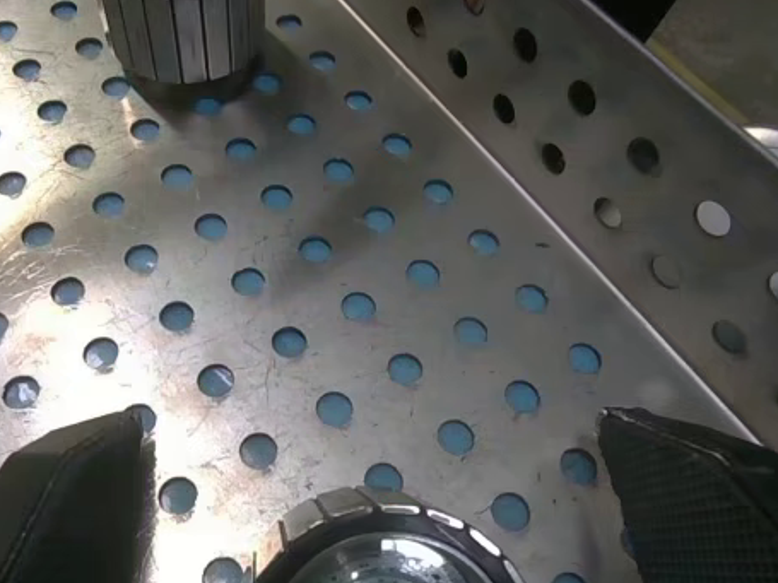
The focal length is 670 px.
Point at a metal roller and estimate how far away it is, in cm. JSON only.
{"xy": [183, 17], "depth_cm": 13.3}
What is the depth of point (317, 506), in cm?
9.8
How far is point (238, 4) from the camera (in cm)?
13.8
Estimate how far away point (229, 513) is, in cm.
10.6
